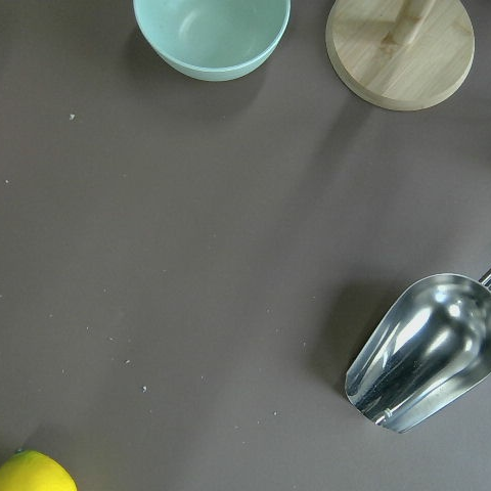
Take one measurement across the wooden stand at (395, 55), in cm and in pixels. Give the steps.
Actual size ~ 14.4 cm
Edge pixels: (328, 55), (473, 55)
Size in the image = 473 - 328 = 145 px
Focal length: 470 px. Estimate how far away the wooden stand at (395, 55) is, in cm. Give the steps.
Distance from the camera = focal length * actual size / size in the image = 470 * 14.4 / 145 = 46.7 cm
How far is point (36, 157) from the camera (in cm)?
42.9
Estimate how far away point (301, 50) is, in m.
0.47
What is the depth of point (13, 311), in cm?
40.5
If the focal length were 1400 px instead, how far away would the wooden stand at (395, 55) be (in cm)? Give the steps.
Distance from the camera = focal length * actual size / size in the image = 1400 * 14.4 / 145 = 139.0 cm
